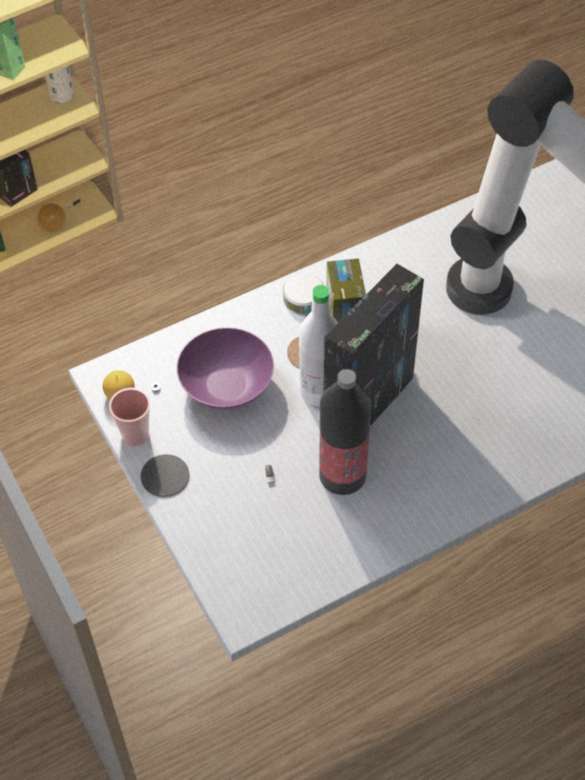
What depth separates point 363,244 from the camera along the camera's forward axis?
109.68 inches

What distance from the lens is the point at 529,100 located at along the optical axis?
86.72 inches

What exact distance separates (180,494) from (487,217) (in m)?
0.766

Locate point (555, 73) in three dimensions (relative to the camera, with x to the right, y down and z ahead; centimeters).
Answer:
(44.2, -53.2, 223.9)

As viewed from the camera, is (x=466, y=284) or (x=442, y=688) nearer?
(x=466, y=284)

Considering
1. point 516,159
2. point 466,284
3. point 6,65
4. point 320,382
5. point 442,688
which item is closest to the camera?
point 516,159

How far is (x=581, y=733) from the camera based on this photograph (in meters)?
3.078

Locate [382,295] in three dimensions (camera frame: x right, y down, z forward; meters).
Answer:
(0.156, -0.164, 2.316)

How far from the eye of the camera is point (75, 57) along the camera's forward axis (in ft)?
11.376

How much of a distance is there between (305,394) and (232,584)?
1.349 ft

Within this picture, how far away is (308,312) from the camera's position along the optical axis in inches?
105.30

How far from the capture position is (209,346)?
8.522ft

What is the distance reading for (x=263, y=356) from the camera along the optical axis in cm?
257.3

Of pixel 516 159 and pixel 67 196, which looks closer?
pixel 516 159

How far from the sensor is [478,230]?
2.501m

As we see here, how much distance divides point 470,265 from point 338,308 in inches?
11.08

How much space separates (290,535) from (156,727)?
3.057ft

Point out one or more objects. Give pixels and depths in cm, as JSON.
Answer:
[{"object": "box", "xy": [378, 339], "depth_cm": 231.1}, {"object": "bottle", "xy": [344, 435], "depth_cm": 227.5}]
